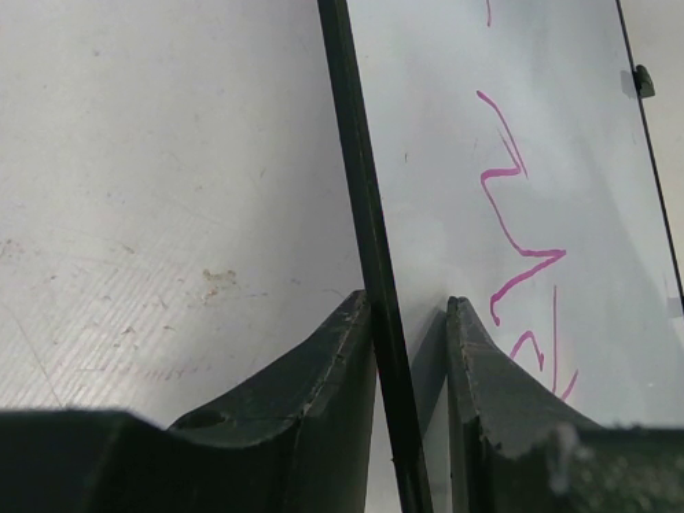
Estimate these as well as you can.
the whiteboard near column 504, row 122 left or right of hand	Right
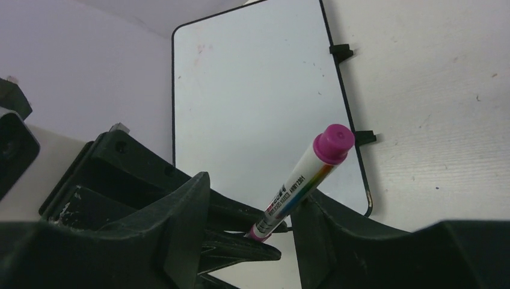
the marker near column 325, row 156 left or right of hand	Right
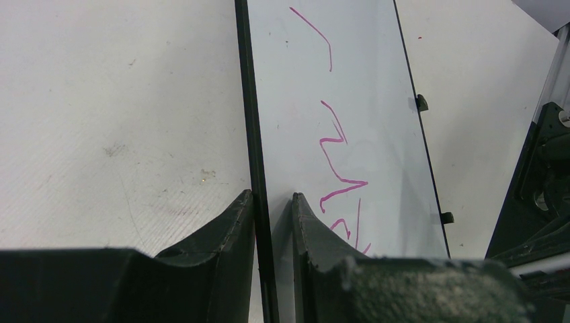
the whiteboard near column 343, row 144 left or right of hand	Right
